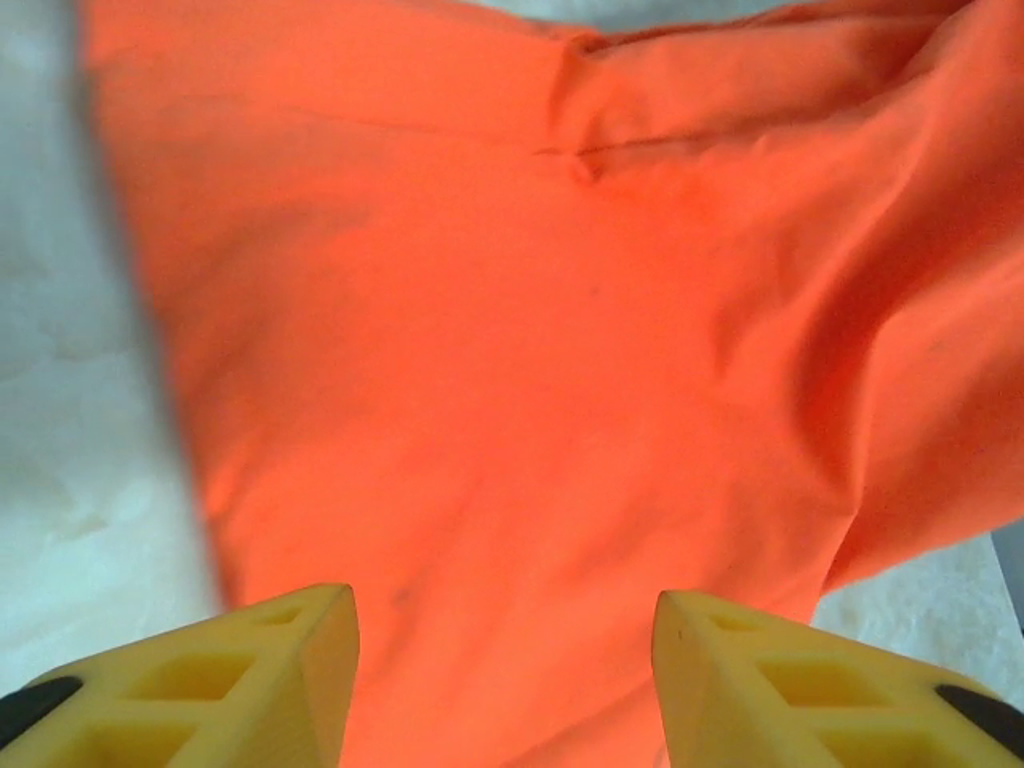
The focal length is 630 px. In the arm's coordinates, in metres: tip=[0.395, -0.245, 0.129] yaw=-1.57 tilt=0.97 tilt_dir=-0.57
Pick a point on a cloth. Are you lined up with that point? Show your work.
Cloth: at (560, 324)
Where the gripper would land if lowered vertically: (260, 606)
Error right in the picture ≈ 0.106 m
Error up in the picture ≈ 0.113 m
Picture right, in the arm's axes = (cos(yaw), sin(yaw)) = (cos(-1.57), sin(-1.57)) = (0.001, -1.000)
Picture up, in the arm's axes = (-sin(yaw), cos(yaw)) = (1.000, 0.001)
Move = error right × picture right + error up × picture up = 0.106 × (0.001, -1.000) + 0.113 × (1.000, 0.001) = (0.113, -0.106) m
Target = tip + move = (0.395, -0.245) + (0.113, -0.106) = (0.508, -0.351) m
Length of the move = √(0.113² + (-0.106)²) = 0.155 m
Lined up (within 0.02 m)? 0.155 ≥ 0.02, so no
